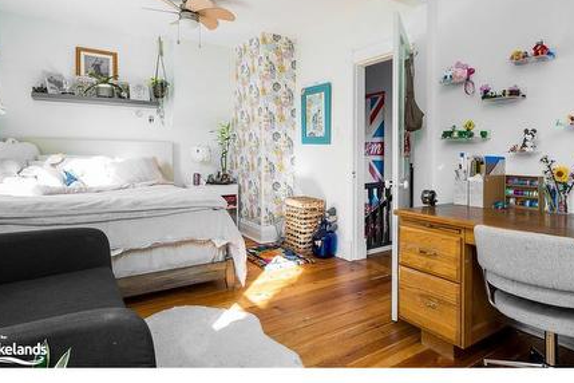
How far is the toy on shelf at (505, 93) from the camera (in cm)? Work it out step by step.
Endpoints: (479, 93), (525, 93)
Physical span ≈ 28.4 cm
Span in pixels = 525 - 479 = 46 px
Focal length ≈ 360 px
Depth = focal length × physical span / span in pixels = 360 × 28.4 / 46 = 222.3 cm
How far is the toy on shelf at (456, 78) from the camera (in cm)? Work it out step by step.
Endpoints: (442, 73), (475, 87)
Physical span ≈ 24.7 cm
Span in pixels = √((475 - 442)² + (87 - 73)²) = 36 px
Depth = focal length × physical span / span in pixels = 360 × 24.7 / 36 = 247.0 cm
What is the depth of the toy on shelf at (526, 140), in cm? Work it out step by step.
Endpoints: (509, 148), (536, 148)
Physical span ≈ 16.4 cm
Span in pixels = 536 - 509 = 27 px
Depth = focal length × physical span / span in pixels = 360 × 16.4 / 27 = 218.7 cm
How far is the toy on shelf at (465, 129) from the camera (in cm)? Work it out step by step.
Endpoints: (441, 133), (490, 133)
Physical span ≈ 33.4 cm
Span in pixels = 490 - 441 = 49 px
Depth = focal length × physical span / span in pixels = 360 × 33.4 / 49 = 245.4 cm
